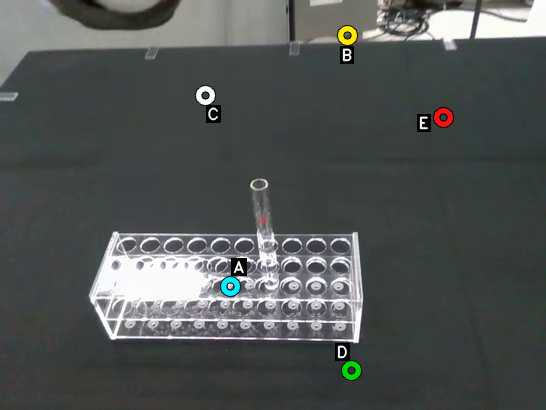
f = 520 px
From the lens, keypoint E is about 767 millimetres away.
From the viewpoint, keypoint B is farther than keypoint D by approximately 1444 millimetres.
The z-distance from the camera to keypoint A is 519 millimetres.
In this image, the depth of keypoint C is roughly 841 millimetres.
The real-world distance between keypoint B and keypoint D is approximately 1655 millimetres.
